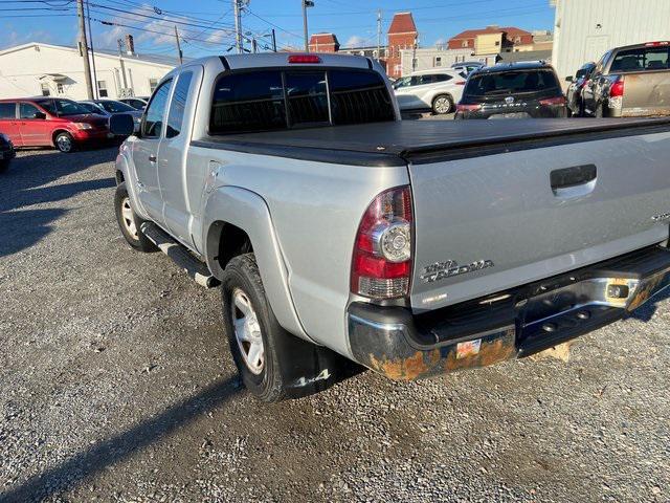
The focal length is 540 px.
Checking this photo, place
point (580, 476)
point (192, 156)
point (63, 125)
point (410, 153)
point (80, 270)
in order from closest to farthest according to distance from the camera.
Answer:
point (410, 153), point (580, 476), point (192, 156), point (80, 270), point (63, 125)

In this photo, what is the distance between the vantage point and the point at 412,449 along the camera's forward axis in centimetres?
276

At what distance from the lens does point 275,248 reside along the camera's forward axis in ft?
8.38

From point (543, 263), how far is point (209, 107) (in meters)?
2.53

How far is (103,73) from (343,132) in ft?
163

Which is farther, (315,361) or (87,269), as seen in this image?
(87,269)

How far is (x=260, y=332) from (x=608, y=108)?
29.1 ft

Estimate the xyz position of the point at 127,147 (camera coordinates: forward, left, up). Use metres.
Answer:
(5.63, 2.19, 1.10)

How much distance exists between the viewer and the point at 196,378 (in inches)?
138

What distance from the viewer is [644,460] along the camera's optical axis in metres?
2.56

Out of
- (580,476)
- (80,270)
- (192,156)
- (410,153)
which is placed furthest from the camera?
(80,270)

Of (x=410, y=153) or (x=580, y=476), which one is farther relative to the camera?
(x=580, y=476)

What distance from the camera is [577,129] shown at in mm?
2566

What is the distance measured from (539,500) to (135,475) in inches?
75.1

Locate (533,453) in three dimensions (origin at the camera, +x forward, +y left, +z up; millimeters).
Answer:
(2672, -990, -1006)

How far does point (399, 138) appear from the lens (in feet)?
9.48

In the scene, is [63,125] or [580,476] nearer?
[580,476]

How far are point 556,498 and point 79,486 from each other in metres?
2.23

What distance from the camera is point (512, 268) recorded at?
2451mm

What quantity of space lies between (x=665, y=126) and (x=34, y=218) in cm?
870

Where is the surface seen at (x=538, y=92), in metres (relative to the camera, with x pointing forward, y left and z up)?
(9.48, -3.60, 2.81)

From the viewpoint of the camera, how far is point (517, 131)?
266cm

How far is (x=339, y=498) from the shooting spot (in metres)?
2.45
